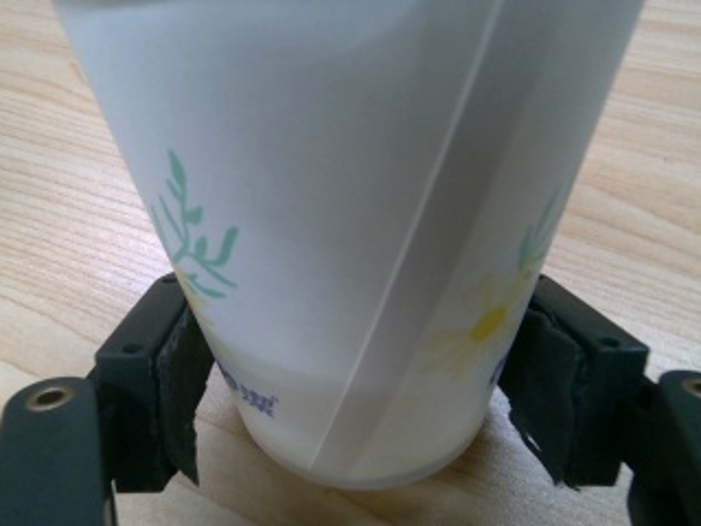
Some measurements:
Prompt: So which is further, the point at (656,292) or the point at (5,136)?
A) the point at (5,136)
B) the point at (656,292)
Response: A

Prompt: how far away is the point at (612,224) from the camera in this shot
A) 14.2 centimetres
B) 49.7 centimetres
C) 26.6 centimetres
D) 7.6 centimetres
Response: A

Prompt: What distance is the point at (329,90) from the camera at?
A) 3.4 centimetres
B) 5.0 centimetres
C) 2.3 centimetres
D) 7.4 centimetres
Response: A

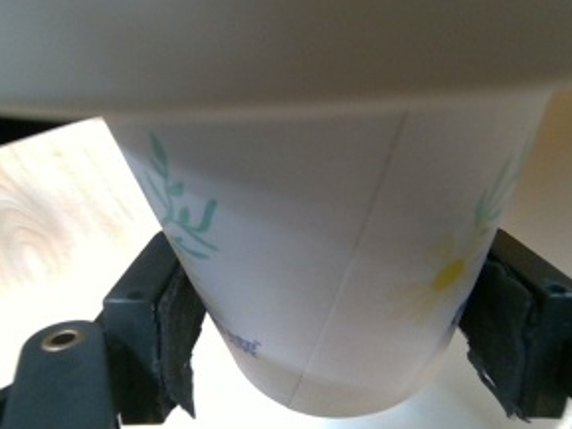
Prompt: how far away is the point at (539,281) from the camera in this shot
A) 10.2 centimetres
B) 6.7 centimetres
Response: B

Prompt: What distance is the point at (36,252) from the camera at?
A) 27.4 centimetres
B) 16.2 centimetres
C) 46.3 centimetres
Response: A

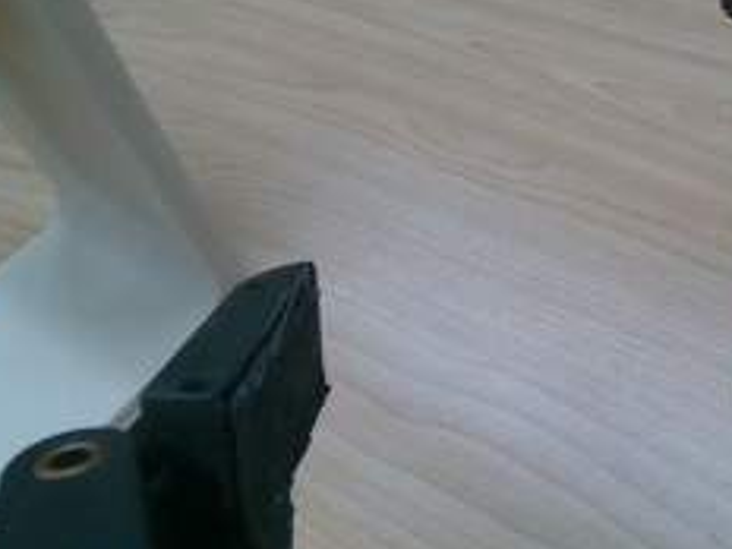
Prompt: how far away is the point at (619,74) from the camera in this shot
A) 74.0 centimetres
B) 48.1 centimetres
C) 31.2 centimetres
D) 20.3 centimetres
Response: C

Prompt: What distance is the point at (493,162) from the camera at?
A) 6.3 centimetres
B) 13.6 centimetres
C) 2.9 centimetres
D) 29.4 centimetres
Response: D

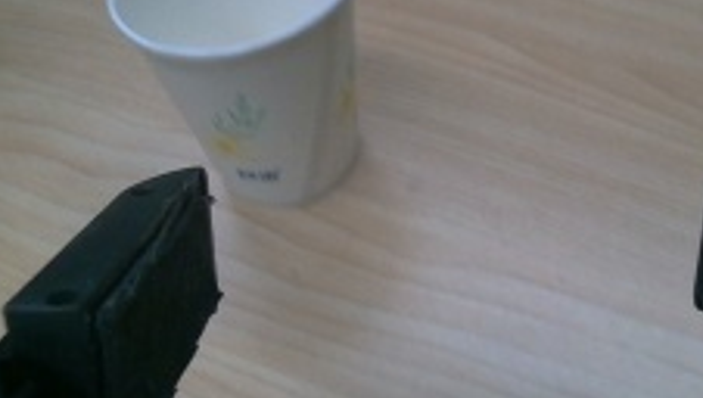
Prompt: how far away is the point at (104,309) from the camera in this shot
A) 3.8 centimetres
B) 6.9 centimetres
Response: B

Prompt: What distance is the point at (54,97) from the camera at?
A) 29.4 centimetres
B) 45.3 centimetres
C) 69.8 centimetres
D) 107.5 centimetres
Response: A

